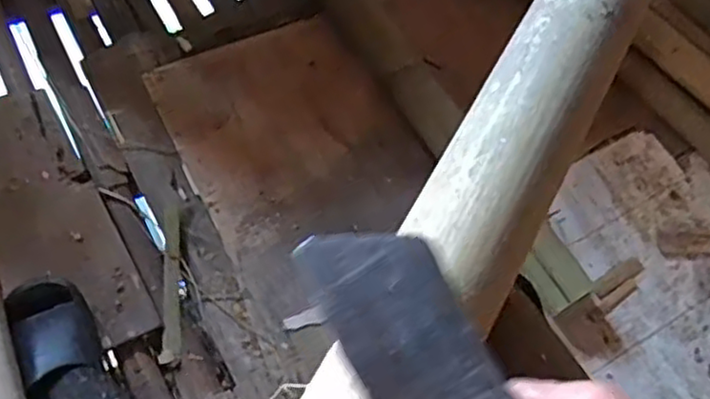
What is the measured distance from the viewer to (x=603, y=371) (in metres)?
1.001

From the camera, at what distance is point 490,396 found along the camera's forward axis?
0.339 metres

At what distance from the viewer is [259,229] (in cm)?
104.3

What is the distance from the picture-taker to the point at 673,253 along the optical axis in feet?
3.547

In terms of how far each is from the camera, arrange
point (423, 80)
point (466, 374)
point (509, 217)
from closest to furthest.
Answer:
point (466, 374)
point (509, 217)
point (423, 80)

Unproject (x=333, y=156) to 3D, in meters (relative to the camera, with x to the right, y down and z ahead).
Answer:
(-0.033, -0.067, 1.091)

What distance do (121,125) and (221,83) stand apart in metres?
0.174

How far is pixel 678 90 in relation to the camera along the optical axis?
1165mm

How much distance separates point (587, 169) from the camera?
1.137 m

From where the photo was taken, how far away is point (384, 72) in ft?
3.750

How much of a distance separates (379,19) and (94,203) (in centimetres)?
53.6

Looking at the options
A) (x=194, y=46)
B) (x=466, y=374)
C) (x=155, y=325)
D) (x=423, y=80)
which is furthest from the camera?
(x=194, y=46)

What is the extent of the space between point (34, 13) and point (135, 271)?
1.858ft

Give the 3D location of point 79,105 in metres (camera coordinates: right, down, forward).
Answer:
(-0.448, -0.153, 1.144)

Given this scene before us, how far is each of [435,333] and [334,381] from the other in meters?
0.057

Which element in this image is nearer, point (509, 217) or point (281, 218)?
point (509, 217)

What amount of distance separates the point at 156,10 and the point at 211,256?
533 millimetres

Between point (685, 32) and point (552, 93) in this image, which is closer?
point (552, 93)

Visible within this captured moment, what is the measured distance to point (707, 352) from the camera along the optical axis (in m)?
1.008

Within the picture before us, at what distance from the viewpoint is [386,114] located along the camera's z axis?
1.134 metres

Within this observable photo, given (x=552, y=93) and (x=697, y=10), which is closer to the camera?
(x=552, y=93)

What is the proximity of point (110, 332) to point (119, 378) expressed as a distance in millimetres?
62

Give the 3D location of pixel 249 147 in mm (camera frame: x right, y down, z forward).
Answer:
(-168, -83, 1118)
